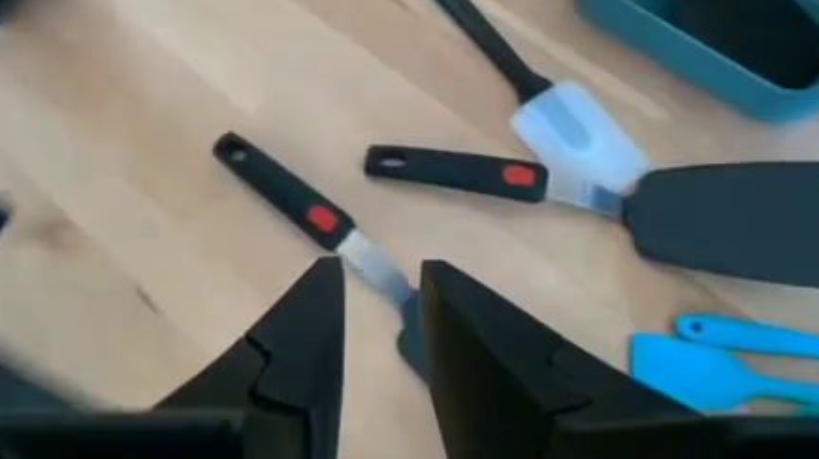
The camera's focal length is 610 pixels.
Query: Tearing strips off a print of this image starting at its top, which of the black turner near <750, 221> or the white-headed spatula near <543, 102> is torn away first?
Result: The white-headed spatula.
Query: Does nudging the white-headed spatula near <543, 102> on its right side, as the camera sees it, move it closer or farther, relative to the black turner near <750, 221>?
Result: Farther.
Query: If this image were mirrored top-to-bottom, would the black turner near <750, 221> then be to the left or right of the white-headed spatula near <543, 102>?
Result: Right.
